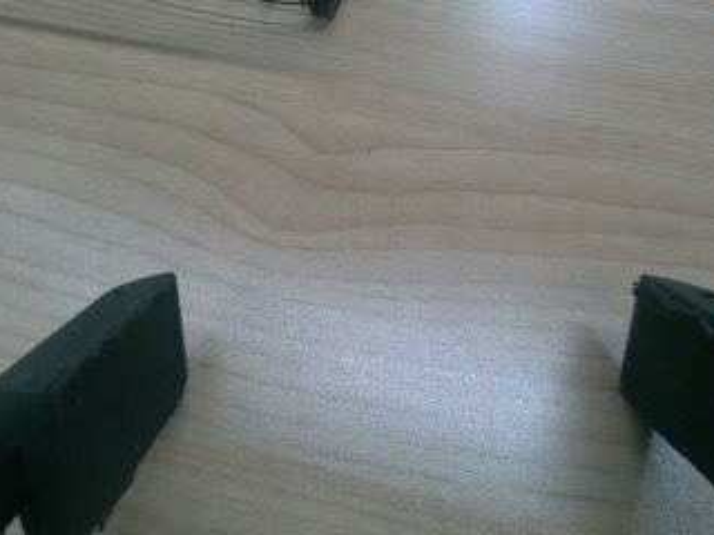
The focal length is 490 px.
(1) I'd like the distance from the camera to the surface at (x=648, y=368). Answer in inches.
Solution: 3.1
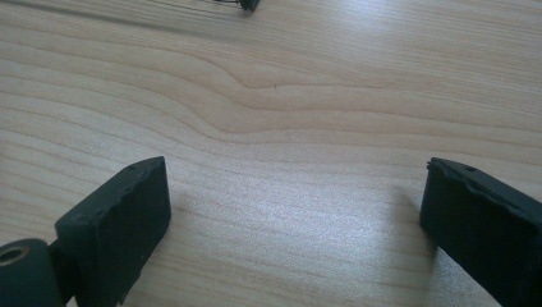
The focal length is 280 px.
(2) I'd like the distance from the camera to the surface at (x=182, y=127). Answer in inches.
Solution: 4.6
